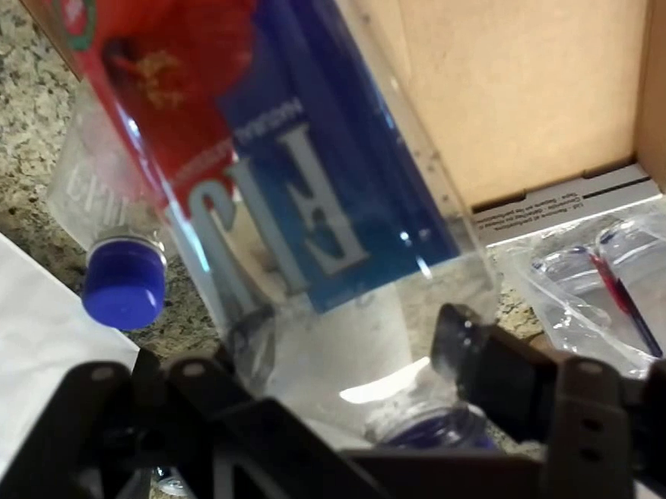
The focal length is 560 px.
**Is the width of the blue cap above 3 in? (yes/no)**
no

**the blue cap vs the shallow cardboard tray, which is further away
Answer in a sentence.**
The more distant is the shallow cardboard tray.

